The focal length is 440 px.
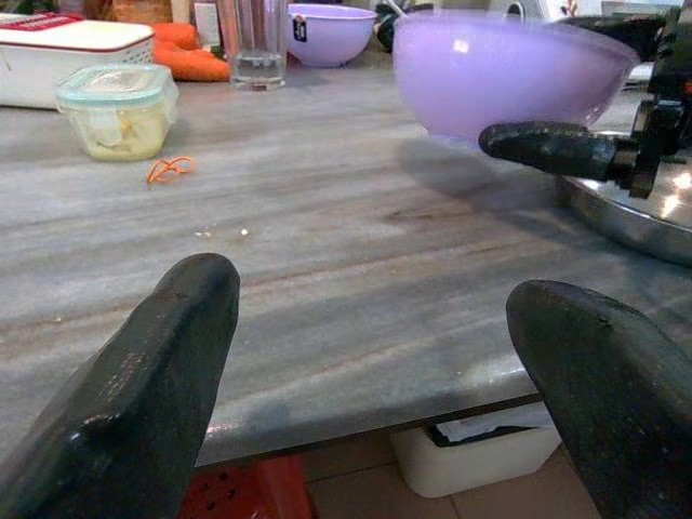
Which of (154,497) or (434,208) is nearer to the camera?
(154,497)

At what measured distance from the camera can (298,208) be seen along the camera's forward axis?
26.2cm

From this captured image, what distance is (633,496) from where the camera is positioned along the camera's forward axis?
0.215 feet

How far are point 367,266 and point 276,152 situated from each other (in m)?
0.15

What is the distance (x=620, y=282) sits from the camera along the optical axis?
0.22 metres

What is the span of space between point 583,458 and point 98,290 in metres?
0.19

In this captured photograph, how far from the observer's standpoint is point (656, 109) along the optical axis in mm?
201

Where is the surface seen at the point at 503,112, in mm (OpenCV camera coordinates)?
(80, -76, 231)

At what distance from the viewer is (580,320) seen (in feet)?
0.26

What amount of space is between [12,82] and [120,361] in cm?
43.8

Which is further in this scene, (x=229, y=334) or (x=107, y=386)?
(x=229, y=334)

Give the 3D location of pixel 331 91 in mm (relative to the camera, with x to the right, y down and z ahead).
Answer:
(-22, -186, 491)

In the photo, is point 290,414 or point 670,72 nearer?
point 290,414

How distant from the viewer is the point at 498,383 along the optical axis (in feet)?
0.55

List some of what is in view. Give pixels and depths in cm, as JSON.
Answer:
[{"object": "small lidded tub", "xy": [118, 109], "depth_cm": 29.0}]

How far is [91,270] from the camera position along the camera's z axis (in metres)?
0.20

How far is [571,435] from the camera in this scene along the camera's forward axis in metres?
0.08

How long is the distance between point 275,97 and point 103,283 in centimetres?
32.0
